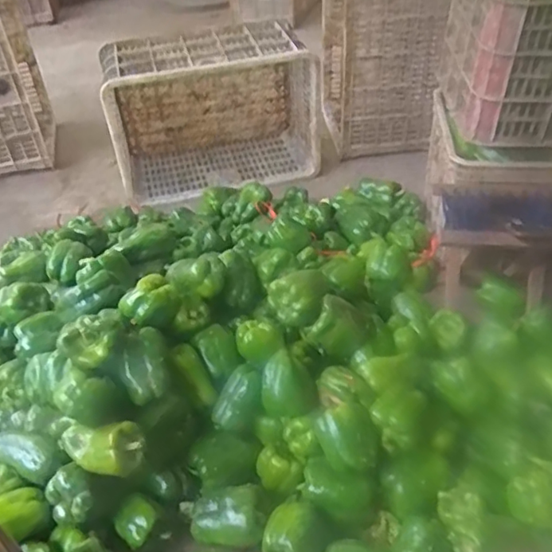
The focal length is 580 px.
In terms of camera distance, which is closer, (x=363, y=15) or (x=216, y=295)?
(x=216, y=295)

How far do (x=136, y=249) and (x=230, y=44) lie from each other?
777mm

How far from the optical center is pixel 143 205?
1696 mm

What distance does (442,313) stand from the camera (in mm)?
1177

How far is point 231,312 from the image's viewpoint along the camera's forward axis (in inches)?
43.20

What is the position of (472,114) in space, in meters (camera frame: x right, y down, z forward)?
(0.390, -0.321, 1.165)

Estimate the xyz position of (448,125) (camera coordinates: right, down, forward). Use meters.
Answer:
(0.399, -0.348, 1.354)

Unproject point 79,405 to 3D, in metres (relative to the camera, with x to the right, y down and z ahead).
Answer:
(-0.290, 0.191, 0.854)

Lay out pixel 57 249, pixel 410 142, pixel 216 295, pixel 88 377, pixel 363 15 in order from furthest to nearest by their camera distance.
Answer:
1. pixel 410 142
2. pixel 363 15
3. pixel 57 249
4. pixel 216 295
5. pixel 88 377

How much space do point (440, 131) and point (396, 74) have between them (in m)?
0.499

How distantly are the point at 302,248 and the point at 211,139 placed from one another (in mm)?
942

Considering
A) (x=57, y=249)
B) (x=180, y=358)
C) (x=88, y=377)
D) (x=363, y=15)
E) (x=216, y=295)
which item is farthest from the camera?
(x=363, y=15)

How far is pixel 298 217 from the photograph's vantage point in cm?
144.4

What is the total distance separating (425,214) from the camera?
1533mm

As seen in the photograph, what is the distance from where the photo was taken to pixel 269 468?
3.047 feet

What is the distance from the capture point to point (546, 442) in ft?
3.119

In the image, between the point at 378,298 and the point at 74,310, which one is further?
the point at 378,298

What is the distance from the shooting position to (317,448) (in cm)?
92.1

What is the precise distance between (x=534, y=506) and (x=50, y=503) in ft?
2.289

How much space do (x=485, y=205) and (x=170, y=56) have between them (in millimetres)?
965

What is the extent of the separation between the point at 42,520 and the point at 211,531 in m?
0.248

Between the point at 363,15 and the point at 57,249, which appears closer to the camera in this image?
the point at 57,249

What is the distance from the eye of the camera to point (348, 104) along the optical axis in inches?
71.00
